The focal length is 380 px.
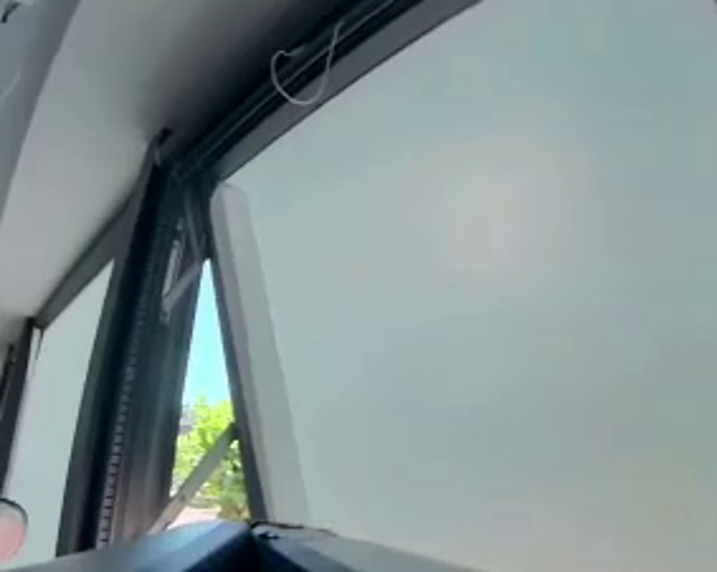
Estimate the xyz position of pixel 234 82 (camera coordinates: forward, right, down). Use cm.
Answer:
(52.2, -17.0, -30.9)

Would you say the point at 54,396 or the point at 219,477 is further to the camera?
the point at 54,396

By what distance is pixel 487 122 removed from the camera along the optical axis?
44.4cm

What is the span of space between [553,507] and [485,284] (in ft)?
0.821

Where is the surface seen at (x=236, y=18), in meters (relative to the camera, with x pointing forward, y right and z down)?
(0.522, -0.165, -0.423)

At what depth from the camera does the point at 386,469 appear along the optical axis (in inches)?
18.88

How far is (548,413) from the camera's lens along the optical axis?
388 millimetres

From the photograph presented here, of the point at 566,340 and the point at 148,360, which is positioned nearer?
the point at 566,340

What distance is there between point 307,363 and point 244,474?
0.227m

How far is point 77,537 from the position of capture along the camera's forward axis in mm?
346

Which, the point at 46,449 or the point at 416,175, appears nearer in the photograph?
the point at 416,175

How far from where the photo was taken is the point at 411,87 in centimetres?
49.7

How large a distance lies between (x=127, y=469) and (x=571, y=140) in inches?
26.28

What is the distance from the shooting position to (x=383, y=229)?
0.512 m

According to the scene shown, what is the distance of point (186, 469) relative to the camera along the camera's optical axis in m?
0.521

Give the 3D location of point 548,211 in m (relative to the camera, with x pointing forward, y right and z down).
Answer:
(0.405, 0.200, -0.079)

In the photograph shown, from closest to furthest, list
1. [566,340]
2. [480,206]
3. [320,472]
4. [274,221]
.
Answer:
[566,340] < [480,206] < [320,472] < [274,221]

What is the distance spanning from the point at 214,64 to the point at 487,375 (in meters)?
0.634

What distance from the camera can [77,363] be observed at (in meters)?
1.041

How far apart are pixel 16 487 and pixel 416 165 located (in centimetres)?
220.1

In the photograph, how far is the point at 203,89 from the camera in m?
0.629

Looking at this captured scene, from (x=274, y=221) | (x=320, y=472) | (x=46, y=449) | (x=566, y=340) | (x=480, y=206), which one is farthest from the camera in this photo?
(x=46, y=449)

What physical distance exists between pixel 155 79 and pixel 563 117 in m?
0.633
